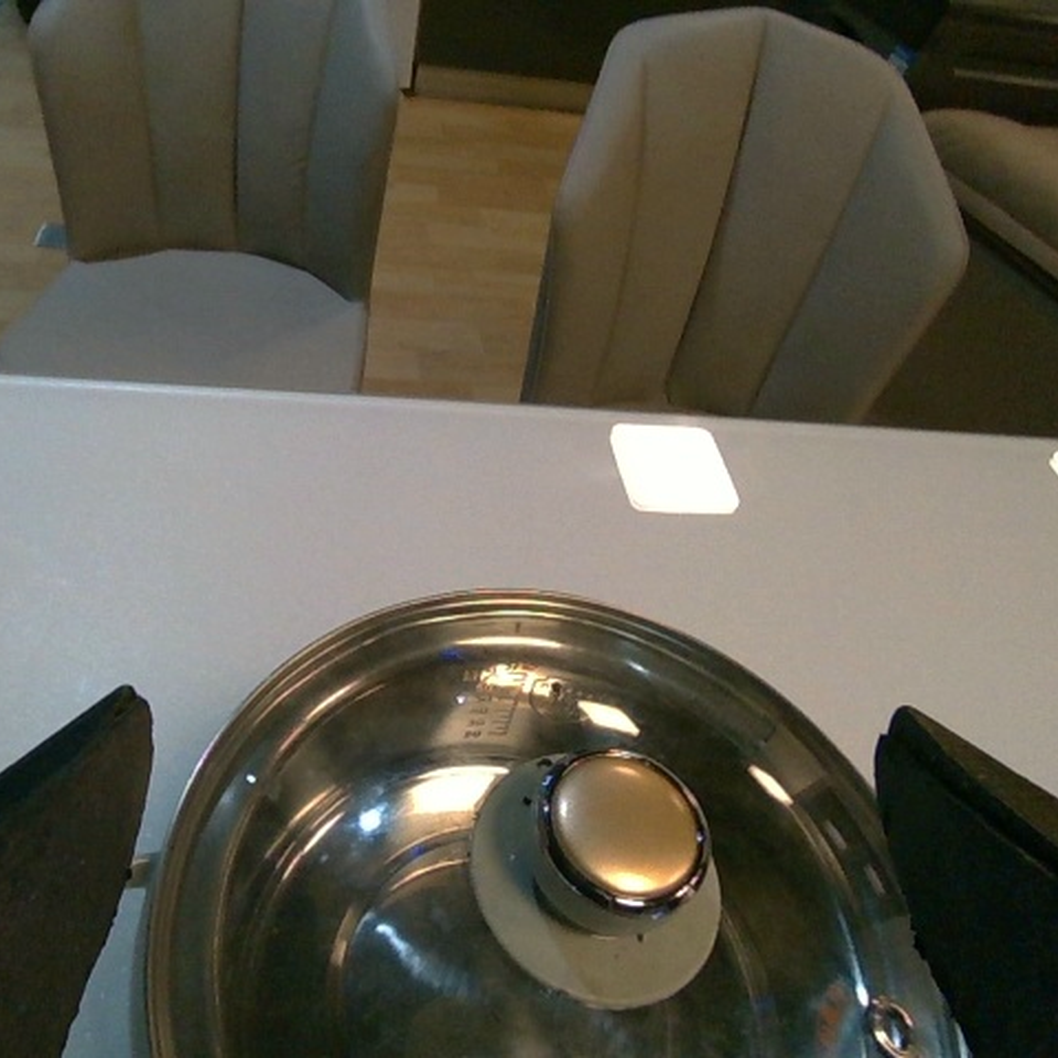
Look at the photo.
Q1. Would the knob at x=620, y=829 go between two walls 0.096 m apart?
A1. yes

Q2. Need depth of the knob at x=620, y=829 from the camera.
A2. ~0.218 m

